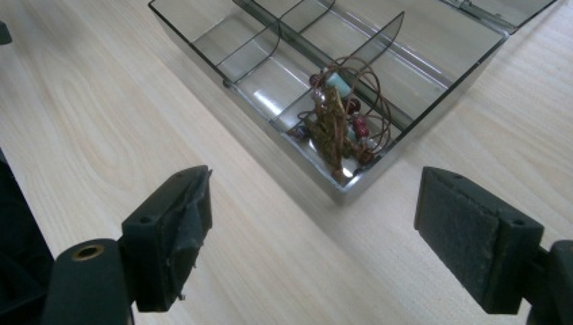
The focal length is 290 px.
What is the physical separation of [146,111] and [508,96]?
0.816 ft

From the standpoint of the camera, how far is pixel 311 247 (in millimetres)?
167

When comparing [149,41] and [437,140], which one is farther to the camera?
[149,41]

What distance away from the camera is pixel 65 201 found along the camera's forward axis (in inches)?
7.91

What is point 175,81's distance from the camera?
22.7cm

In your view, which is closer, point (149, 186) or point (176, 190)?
point (176, 190)

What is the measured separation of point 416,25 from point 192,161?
189 mm

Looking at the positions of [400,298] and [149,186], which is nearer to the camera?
[400,298]

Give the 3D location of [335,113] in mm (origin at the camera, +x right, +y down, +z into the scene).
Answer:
(26, -25, 152)

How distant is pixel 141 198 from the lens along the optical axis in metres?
0.194

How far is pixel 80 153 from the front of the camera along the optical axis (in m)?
0.214

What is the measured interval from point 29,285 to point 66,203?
0.122 m

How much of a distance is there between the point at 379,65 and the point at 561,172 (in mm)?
123

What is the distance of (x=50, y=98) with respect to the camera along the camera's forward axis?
238mm

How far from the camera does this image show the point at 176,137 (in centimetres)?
20.8

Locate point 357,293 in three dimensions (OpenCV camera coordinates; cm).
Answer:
(3.8, 6.9, 15.6)

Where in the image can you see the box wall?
(293, 157)

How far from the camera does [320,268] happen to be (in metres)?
0.162
